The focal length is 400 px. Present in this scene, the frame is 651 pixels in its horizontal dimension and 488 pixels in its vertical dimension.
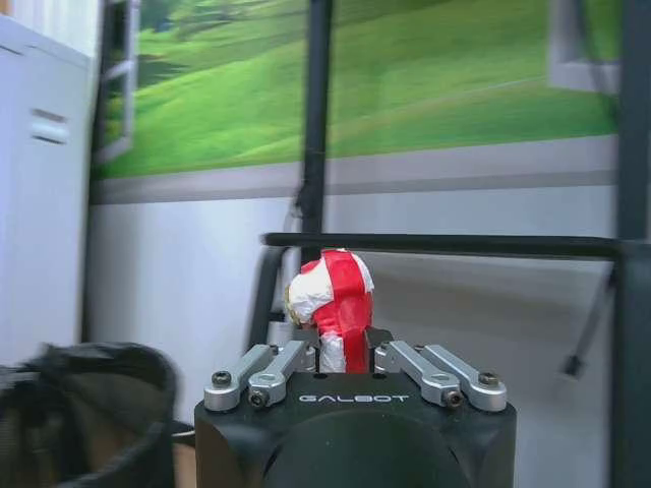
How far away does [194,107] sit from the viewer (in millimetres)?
1135

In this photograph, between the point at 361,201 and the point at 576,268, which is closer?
the point at 576,268

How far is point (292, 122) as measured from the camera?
0.968 metres

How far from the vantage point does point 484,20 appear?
0.756 meters

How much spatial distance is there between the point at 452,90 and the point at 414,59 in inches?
4.38

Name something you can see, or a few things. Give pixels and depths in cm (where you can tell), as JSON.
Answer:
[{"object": "bin", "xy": [71, 422], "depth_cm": 54.7}, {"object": "packet", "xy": [331, 298]}]

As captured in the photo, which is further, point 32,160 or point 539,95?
point 32,160

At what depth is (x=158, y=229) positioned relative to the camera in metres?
1.196

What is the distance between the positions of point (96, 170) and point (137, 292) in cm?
47.1

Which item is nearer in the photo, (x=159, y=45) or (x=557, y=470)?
(x=557, y=470)

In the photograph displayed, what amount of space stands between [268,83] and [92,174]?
767 mm

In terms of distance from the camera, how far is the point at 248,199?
3.378 feet

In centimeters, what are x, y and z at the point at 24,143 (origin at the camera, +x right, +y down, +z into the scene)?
(-69.0, -24.2, 92.4)

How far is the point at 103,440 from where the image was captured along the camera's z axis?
21.82 inches

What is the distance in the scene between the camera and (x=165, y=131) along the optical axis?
1.193 metres

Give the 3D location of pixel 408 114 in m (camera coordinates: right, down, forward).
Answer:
(0.185, -0.277, 0.827)

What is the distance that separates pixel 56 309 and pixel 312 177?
0.751m

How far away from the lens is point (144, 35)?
125.4 centimetres
